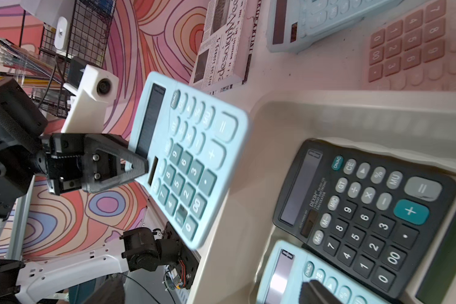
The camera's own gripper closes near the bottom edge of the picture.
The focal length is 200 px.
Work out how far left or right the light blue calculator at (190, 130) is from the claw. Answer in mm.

For the light blue calculator at (190, 130): 27 millimetres to the left.

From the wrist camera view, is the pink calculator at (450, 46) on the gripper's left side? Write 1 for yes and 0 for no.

0

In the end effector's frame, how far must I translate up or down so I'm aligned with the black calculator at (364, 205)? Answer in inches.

The up/down move of the end effector in its own frame that lines it up with the black calculator at (364, 205) is 1.4 inches down.

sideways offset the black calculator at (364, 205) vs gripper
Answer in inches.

Probably 6.2 inches to the right.

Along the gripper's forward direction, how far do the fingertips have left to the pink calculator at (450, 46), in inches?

The pink calculator at (450, 46): 6.8 inches.

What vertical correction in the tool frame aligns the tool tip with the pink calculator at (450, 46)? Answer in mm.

The TCP, moving up or down in the gripper's own frame to center on the pink calculator at (450, 46), needs to go 103 millimetres up.

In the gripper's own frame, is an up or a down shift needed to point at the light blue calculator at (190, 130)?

In the end effector's frame, the vertical direction toward the light blue calculator at (190, 130) is up.

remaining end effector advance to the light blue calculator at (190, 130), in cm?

About 13.2 centimetres.

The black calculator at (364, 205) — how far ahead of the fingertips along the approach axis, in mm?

It's 120 millimetres.

